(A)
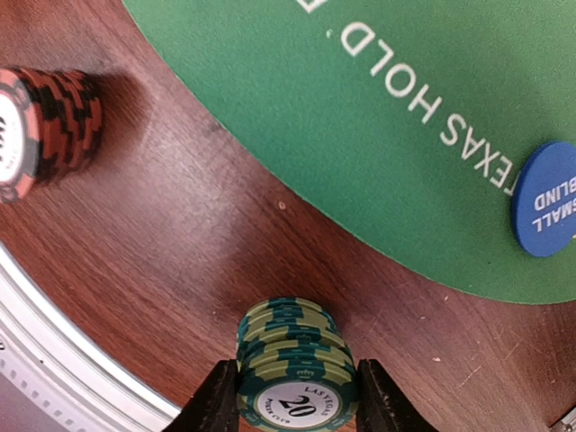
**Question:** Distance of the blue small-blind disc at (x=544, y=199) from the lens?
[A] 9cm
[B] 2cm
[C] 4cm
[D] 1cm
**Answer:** [A]

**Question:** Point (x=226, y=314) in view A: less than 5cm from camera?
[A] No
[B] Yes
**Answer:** [A]

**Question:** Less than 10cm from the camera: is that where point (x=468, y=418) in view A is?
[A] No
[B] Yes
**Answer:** [A]

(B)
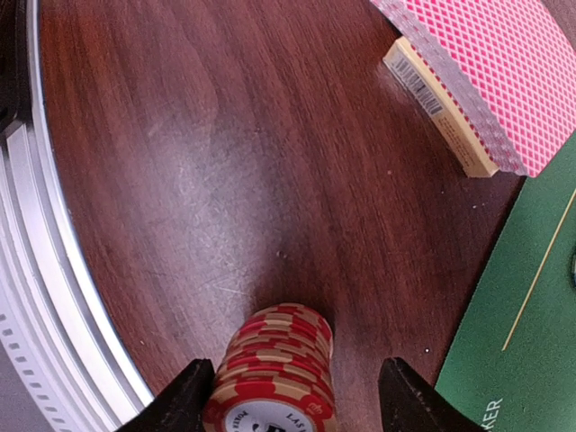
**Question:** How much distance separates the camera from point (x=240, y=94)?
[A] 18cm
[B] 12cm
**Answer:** [B]

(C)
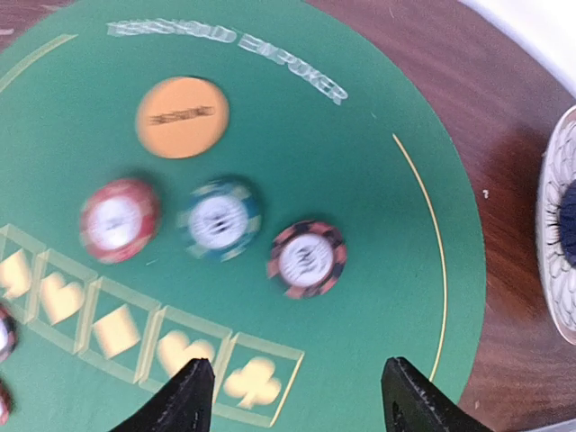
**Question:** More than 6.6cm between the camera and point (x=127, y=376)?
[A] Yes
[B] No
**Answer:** [A]

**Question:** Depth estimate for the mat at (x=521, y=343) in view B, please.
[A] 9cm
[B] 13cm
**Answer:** [B]

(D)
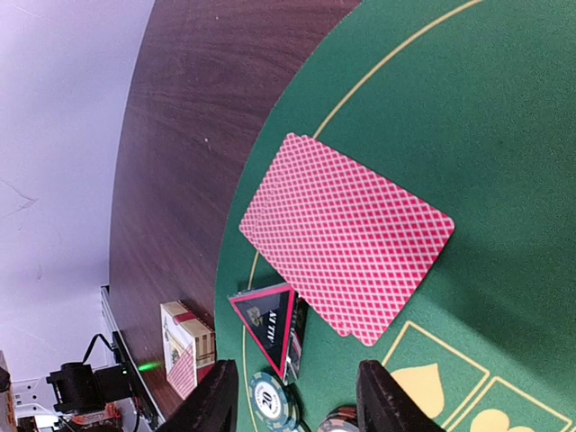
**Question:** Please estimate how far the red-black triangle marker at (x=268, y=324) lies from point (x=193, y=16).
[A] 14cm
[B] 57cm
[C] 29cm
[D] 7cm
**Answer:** [C]

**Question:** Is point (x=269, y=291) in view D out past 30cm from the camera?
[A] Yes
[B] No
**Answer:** [B]

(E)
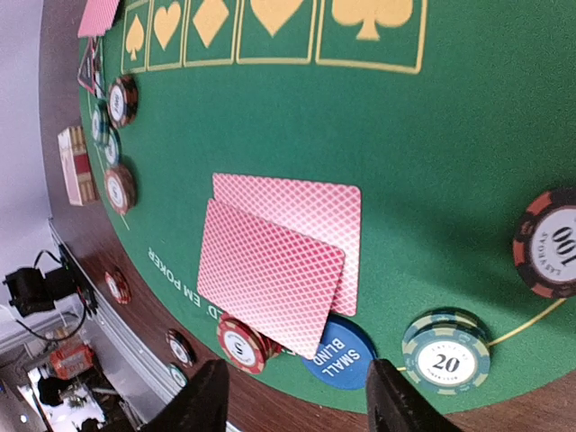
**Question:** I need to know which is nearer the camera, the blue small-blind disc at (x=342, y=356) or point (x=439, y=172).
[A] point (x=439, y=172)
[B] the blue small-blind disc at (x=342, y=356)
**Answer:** [A]

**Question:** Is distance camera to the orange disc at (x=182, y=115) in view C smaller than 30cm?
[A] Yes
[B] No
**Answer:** [A]

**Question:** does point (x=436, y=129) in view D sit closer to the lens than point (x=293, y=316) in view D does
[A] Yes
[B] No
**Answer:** [A]

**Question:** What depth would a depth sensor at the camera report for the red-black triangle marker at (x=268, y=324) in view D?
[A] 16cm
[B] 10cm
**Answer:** [A]

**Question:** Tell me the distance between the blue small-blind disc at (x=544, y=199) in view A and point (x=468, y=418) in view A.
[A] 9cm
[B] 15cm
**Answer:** [B]

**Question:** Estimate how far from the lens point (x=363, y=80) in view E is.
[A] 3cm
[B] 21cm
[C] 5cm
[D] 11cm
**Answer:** [D]

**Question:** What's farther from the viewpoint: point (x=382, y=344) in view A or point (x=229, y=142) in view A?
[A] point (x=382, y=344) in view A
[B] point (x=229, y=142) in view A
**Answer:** [A]

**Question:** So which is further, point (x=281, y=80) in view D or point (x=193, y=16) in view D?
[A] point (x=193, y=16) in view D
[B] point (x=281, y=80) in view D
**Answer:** [A]

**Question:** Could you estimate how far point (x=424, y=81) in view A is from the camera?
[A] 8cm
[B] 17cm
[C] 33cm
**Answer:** [A]

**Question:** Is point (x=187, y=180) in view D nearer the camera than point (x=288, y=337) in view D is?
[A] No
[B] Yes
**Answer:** [A]

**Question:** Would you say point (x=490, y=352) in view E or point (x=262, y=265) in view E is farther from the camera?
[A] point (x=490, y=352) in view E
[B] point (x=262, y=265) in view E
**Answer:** [B]

